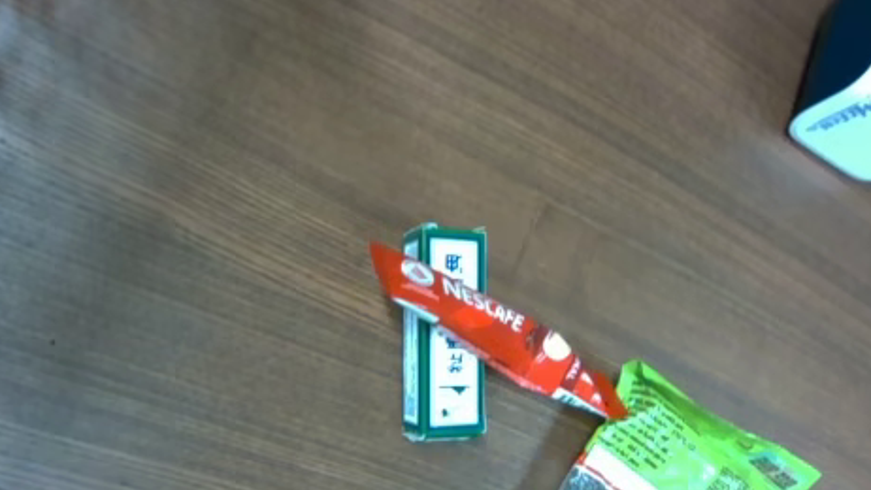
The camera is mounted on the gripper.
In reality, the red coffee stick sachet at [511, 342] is 2.6 cm wide.
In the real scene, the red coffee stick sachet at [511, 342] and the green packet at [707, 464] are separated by 13.4 cm, point to point.
